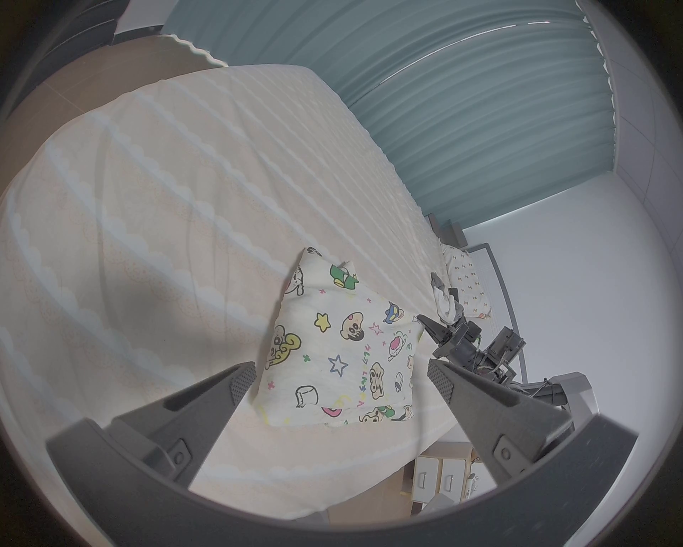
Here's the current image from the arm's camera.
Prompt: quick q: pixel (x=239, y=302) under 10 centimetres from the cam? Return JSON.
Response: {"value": false}

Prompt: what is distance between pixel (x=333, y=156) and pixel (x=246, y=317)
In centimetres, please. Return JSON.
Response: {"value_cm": 48}

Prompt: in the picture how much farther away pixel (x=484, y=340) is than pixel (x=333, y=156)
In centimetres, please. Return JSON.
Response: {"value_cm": 73}

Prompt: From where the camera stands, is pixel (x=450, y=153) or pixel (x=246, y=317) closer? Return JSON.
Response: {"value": "pixel (x=246, y=317)"}

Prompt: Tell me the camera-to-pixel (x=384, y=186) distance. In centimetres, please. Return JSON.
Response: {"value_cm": 74}

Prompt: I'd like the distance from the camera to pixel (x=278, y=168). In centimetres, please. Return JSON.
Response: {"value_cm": 28}

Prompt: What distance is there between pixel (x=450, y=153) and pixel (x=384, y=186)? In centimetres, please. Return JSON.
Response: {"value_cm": 99}

